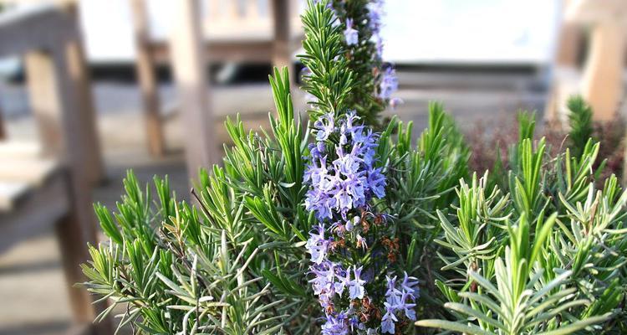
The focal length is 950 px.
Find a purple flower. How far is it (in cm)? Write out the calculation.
Pixel: (318, 245)
Opposite edges: (317, 264), (318, 224)
Span in pixels = sqrt((318 - 317)^2 + (264 - 224)^2) = 40 px
Actual span: about 2.2 cm
Distance from the camera = focal length * actual span / span in pixels = 950 * 2.2 / 40 = 52.2 cm
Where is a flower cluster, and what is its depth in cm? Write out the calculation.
Pixel: (351, 232)
Opposite edges: (333, 115), (366, 332)
Span in pixels = sqrt((366 - 333)^2 + (332 - 115)^2) = 219 px
Actual span: about 12.1 cm
Distance from the camera = focal length * actual span / span in pixels = 950 * 12.1 / 219 = 52.5 cm
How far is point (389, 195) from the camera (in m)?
0.544
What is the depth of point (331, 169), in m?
0.520
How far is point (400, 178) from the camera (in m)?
0.542
